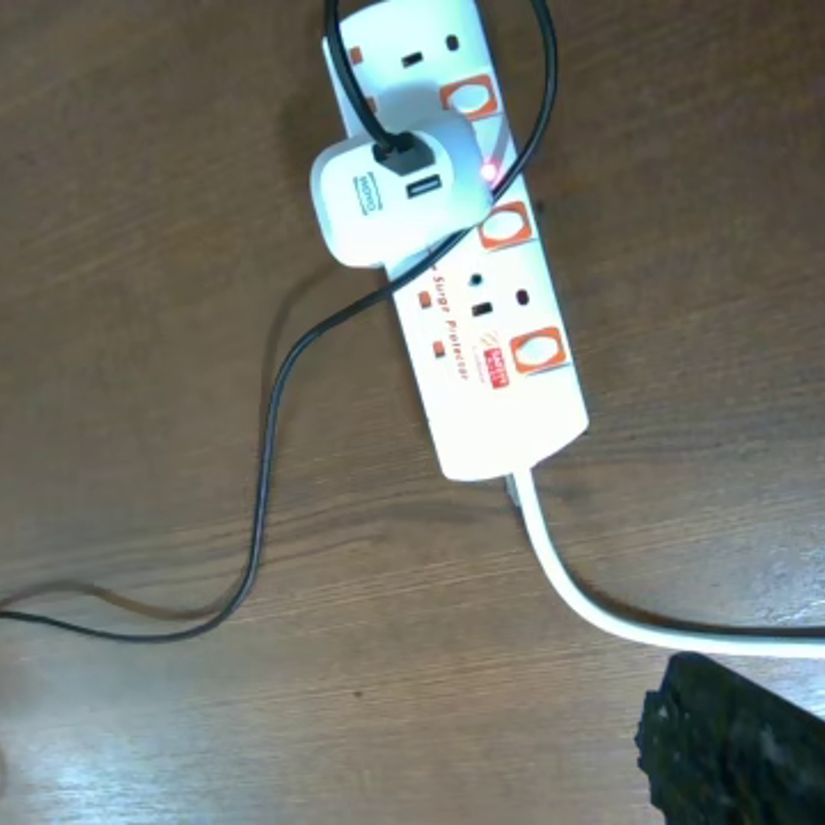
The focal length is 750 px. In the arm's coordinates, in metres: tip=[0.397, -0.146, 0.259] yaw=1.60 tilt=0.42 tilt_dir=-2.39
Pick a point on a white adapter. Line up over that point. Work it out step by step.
White adapter: pixel (393, 207)
Where the gripper would land: (467, 429)
Error right in the image ~ -0.027 m
Error up in the image ~ 0.090 m
Image right, in the arm's axes = (cos(yaw), sin(yaw)) = (cos(1.60), sin(1.60)) = (-0.029, 1.000)
Image up, in the arm's axes = (-sin(yaw), cos(yaw)) = (-1.000, -0.029)
Move = error right * image right + error up * image up = -0.027 * (-0.029, 1.000) + 0.090 * (-1.000, -0.029) = (-0.089, -0.030) m
New position = tip + move = (0.397, -0.146) + (-0.089, -0.030) = (0.308, -0.176) m
Distance to move = sqrt((-0.089)**2 + (-0.030)**2) = 0.094 m
Lined up already (within 0.02 m)? 0.094 >= 0.02, so no
